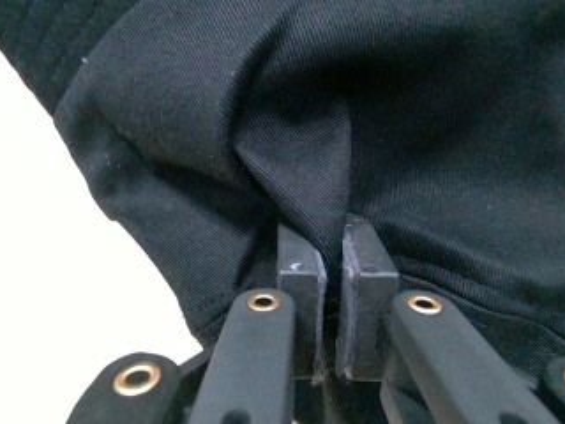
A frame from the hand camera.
Who's closer to the camera, pixel 170,299 or the hat at 458,133?
A. the hat at 458,133
B. pixel 170,299
Answer:
A.
Checking: how far is pixel 188,308 from my camera right now?
A. 98 mm
B. 302 mm
C. 208 mm
D. 143 mm
Answer:
A.
Work out how far pixel 237,152 is from the camera's viewpoint.
A. 41 mm
B. 61 mm
C. 91 mm
Answer:
C.
